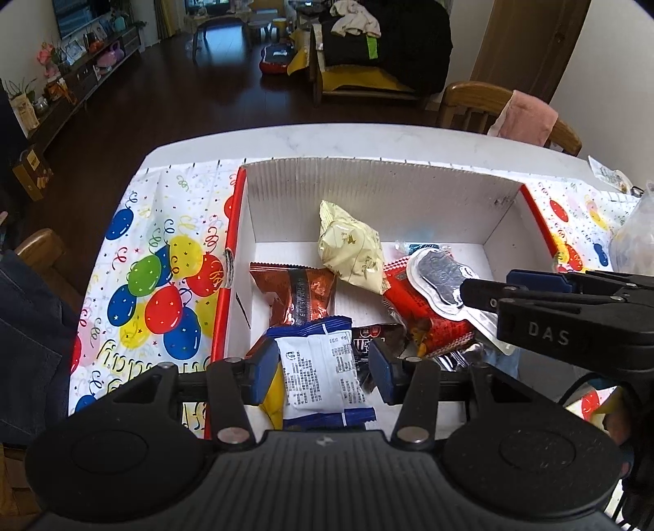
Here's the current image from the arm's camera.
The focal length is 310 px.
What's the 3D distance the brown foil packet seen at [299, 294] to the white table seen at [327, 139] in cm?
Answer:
The brown foil packet seen at [299, 294] and the white table seen at [327, 139] are 29.2 centimetres apart.
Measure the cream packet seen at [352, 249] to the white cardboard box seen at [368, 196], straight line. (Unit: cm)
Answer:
The cream packet seen at [352, 249] and the white cardboard box seen at [368, 196] sit about 5.9 centimetres from each other.
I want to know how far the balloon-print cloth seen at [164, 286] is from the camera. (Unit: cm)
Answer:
The estimated depth of the balloon-print cloth seen at [164, 286] from the camera is 29.1 centimetres.
